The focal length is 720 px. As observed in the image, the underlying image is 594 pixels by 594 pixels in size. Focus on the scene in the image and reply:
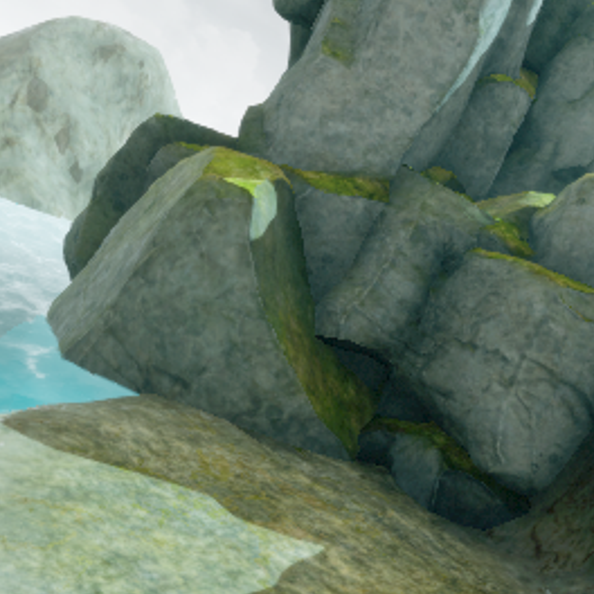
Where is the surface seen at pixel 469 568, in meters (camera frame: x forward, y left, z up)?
(12.71, -3.25, -5.13)

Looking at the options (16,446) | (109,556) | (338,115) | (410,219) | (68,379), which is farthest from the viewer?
(338,115)

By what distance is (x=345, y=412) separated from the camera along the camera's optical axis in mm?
17551

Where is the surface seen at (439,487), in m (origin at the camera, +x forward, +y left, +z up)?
(15.44, -3.22, -4.29)

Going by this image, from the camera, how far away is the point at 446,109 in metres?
20.1

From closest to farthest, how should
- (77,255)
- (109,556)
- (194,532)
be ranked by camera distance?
(109,556), (194,532), (77,255)

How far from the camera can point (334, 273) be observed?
60.4 feet

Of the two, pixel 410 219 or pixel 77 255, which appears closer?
pixel 410 219

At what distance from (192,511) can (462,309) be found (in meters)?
9.08

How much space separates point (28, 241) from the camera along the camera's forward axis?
44282 millimetres

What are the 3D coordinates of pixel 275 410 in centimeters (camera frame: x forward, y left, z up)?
(1612, 44, -263)

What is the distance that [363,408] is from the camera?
59.9 ft

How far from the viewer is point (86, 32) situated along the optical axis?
5536 centimetres

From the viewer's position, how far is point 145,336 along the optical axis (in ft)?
53.2

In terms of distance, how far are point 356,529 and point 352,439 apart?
490 centimetres

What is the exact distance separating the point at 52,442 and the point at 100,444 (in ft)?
2.60

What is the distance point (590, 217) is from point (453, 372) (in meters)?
4.77

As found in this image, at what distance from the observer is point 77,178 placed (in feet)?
163

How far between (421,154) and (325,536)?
12.1m

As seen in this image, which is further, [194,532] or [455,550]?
[455,550]

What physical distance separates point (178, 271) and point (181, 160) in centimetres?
478

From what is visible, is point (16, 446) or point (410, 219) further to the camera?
point (410, 219)

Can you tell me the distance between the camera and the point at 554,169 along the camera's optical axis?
22.9m
